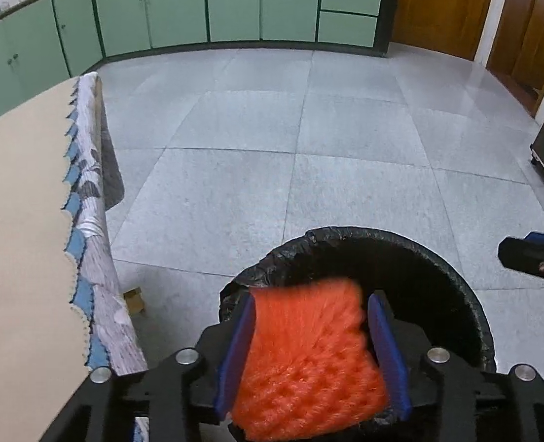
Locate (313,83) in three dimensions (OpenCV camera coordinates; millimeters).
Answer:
(189, -679, 1367)

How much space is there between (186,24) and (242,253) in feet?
5.713

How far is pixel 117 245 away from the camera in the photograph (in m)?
0.778

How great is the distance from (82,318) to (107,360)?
0.027 meters

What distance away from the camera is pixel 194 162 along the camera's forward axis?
990 millimetres

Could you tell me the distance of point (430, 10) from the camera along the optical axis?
1675 mm

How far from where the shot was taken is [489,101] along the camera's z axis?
134.9 centimetres

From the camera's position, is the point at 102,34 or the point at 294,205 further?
the point at 102,34

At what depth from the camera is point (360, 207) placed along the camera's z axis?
831 mm

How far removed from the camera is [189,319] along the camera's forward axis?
2.096ft

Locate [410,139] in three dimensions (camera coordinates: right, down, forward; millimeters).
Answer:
(527, -319, 1050)

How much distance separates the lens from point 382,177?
0.909 metres

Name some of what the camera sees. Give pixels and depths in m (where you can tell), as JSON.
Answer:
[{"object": "table", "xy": [1, 205]}, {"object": "bin", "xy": [455, 274], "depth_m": 0.349}, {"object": "orange foam net", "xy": [309, 365]}]

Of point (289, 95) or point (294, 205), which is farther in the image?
point (289, 95)

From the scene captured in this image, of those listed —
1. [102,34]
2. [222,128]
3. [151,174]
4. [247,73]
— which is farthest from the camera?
[102,34]

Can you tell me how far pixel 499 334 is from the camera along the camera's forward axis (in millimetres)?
545

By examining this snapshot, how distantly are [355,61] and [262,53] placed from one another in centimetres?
58.1

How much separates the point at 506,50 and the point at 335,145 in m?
2.002
